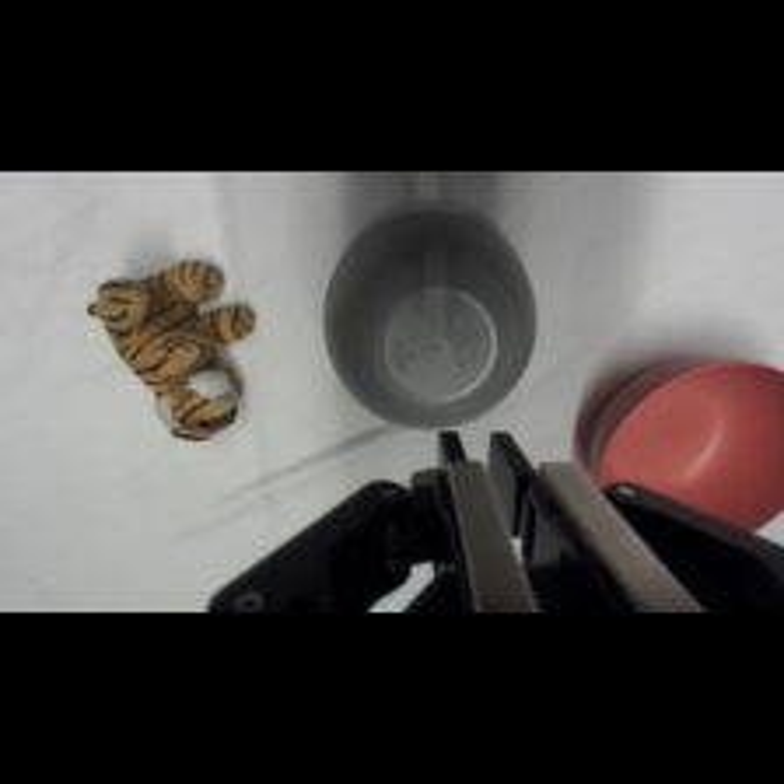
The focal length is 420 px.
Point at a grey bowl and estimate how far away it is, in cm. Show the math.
Location: (432, 313)
Endpoints: (430, 211), (430, 428)
Apparent size = 428 - 211 = 217 px
Real size ~ 16.6 cm
Depth = focal length * real size / apparent size = 420 * 16.6 / 217 = 32.1 cm
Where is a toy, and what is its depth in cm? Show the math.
Location: (155, 323)
Endpoints: (148, 280), (237, 410)
Apparent size = sqrt((237 - 148)**2 + (410 - 280)**2) = 158 px
Real size ~ 11.6 cm
Depth = focal length * real size / apparent size = 420 * 11.6 / 158 = 30.8 cm
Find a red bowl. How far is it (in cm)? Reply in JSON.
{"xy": [705, 435], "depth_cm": 40.1}
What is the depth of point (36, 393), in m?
0.37
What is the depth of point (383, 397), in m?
0.32
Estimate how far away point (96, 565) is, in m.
0.44
